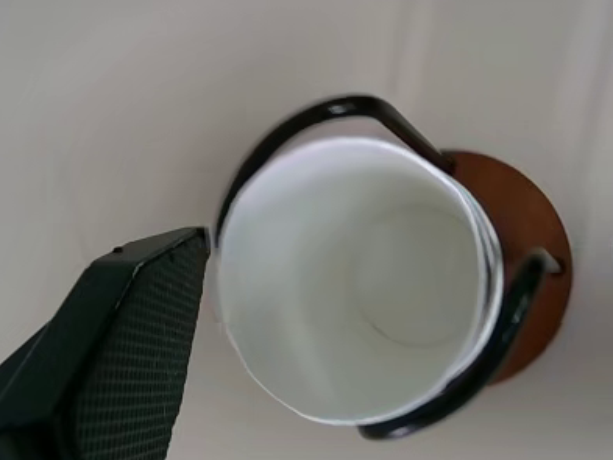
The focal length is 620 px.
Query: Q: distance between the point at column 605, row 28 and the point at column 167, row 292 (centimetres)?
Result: Estimated: 24.9 centimetres.
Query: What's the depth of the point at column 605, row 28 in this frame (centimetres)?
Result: I'd estimate 25.8 centimetres.
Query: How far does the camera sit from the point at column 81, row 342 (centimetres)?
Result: Depth: 6.5 centimetres.
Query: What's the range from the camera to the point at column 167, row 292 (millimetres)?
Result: Roughly 85 millimetres from the viewpoint.
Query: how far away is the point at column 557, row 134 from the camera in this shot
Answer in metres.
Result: Roughly 0.265 metres.
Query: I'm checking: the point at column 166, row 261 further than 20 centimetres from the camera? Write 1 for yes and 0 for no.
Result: 0
